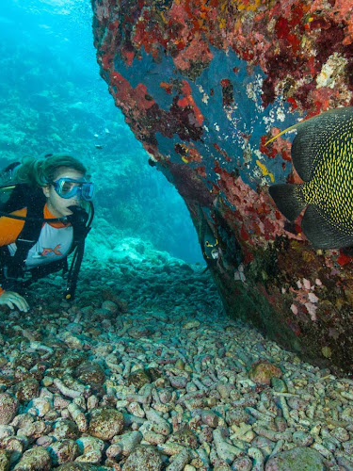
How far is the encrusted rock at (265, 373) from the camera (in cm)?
90.0
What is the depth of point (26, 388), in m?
0.748
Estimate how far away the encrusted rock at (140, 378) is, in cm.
85.0
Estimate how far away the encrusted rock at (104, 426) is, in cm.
67.9
